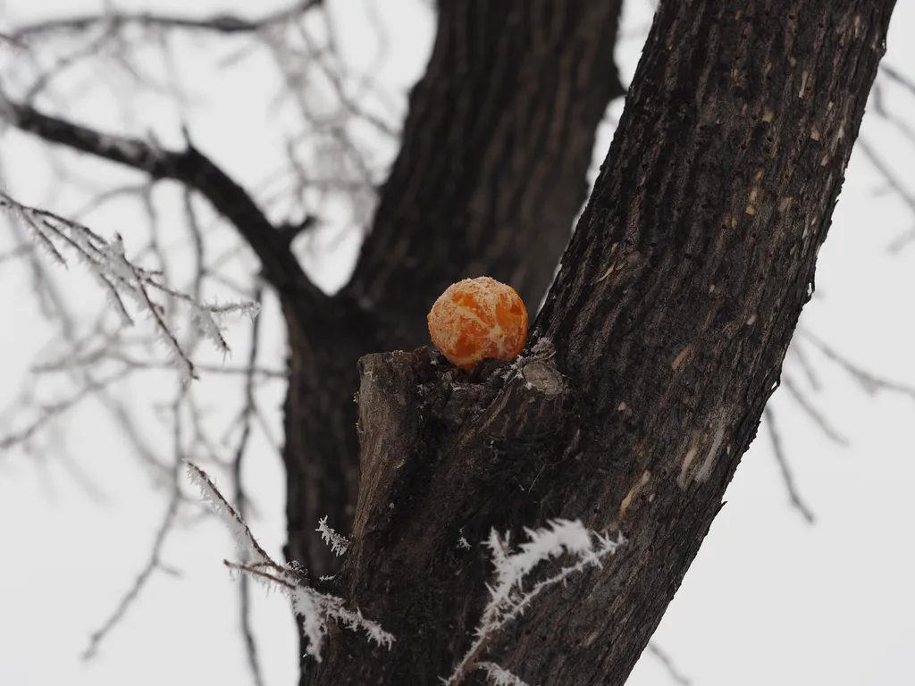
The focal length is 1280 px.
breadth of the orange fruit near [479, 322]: 5.4 centimeters.
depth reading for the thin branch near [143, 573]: 96.4 centimeters.
